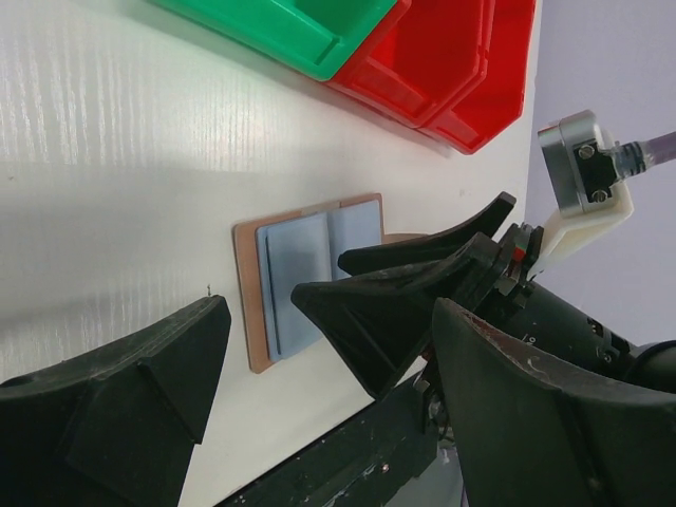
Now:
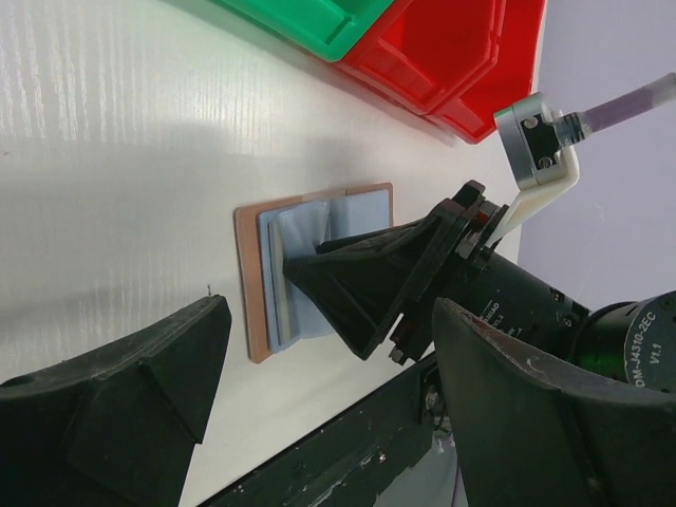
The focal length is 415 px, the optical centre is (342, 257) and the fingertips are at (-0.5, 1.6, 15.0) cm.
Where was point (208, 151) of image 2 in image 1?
[205, 170]
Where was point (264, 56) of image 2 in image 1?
[257, 77]
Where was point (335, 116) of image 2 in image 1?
[329, 132]
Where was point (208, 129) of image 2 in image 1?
[204, 149]
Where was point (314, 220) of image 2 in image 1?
[312, 233]
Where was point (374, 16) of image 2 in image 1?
[361, 36]
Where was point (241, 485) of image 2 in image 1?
[242, 495]
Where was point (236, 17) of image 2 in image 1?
[228, 42]
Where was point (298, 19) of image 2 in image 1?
[287, 42]
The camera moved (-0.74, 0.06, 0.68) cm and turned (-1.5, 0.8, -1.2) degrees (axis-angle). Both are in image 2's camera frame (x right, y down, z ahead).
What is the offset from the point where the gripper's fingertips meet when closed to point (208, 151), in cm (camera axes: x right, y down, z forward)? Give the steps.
Match in image 1: (205, 170)
Lens distortion: small
Corrected for the turn = (205, 170) rotated by (1.5, -0.8, 1.2) degrees = (200, 155)
Shift in x = 200 - 208 = -8 px, too small to triangulate
Estimated depth ≈ 22.6 cm
Right of the camera = (x - centre x) * depth / focal length = (208 - 342) * 22.6 / 415 = -7.3 cm
Down from the camera = (y - centre y) * depth / focal length = (151 - 257) * 22.6 / 415 = -5.8 cm
Offset = (right, down, depth) - fingertips = (-7.3, -5.8, 22.6) - (-0.5, 1.6, 15.0) = (-6.8, -7.4, 7.6) cm
Between the fingers? no
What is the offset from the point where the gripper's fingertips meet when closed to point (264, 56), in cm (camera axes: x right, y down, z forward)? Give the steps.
Match in image 1: (257, 77)
Lens distortion: small
Corrected for the turn = (257, 77) rotated by (1.5, -0.8, 1.2) degrees = (254, 62)
Shift in x = 254 - 264 = -10 px
Pixels from centre = 254 - 342 = -88 px
Depth = (focal length * move right - pixels from centre * move ahead) / shift = (415 * (-0.74) - (-88) * 0.68) / (-10) = (-307.1 - (-59.84)) / (-10) = -247.26 / (-10) = 24.7 cm
Right of the camera = (x - centre x) * depth / focal length = (264 - 342) * 24.7 / 415 = -4.6 cm
Down from the camera = (y - centre y) * depth / focal length = (56 - 257) * 24.7 / 415 = -12.0 cm
Offset = (right, down, depth) - fingertips = (-4.6, -12.0, 24.7) - (-0.5, 1.6, 15.0) = (-4.1, -13.6, 9.7) cm
Between the fingers? no
